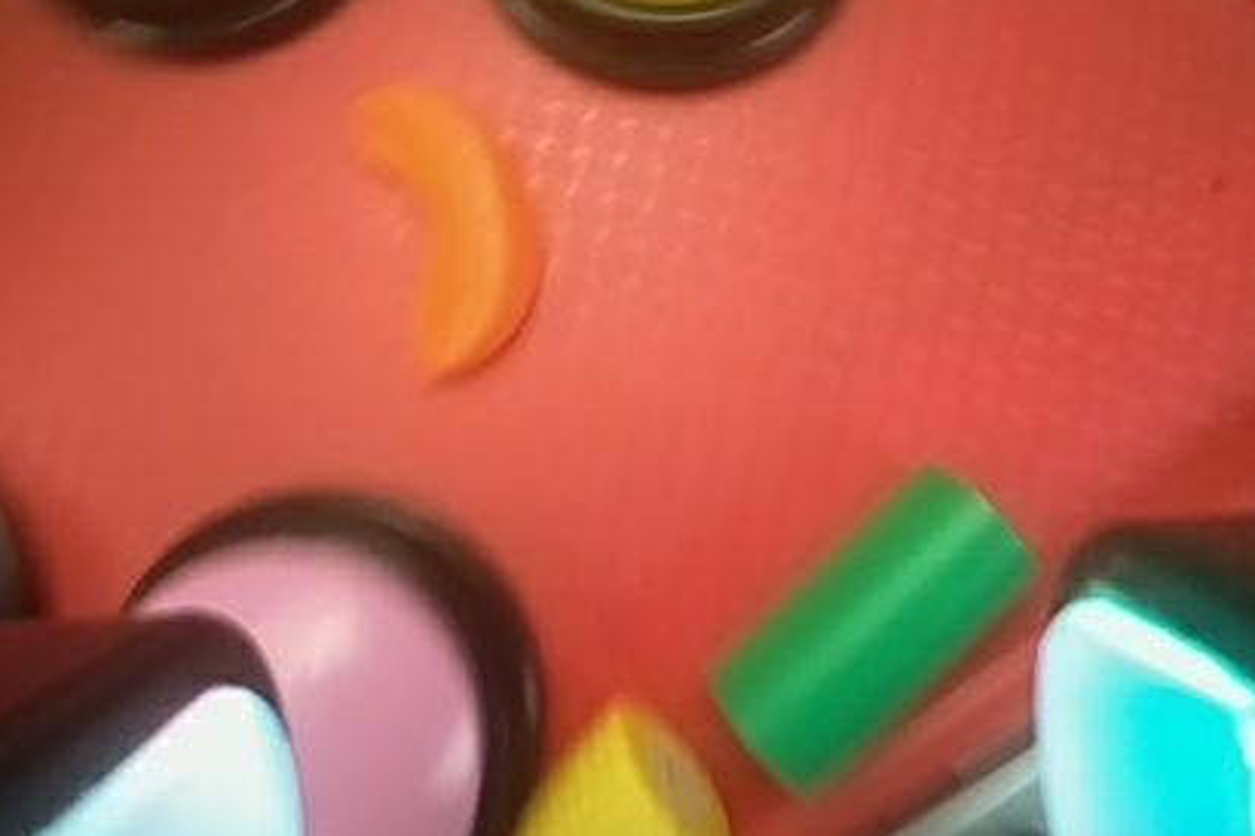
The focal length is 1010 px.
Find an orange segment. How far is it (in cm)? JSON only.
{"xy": [420, 139], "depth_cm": 20.8}
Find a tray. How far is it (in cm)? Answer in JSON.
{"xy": [1103, 228], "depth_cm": 21.8}
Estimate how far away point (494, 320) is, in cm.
20.4
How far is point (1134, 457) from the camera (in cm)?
21.3
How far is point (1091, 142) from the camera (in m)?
0.220
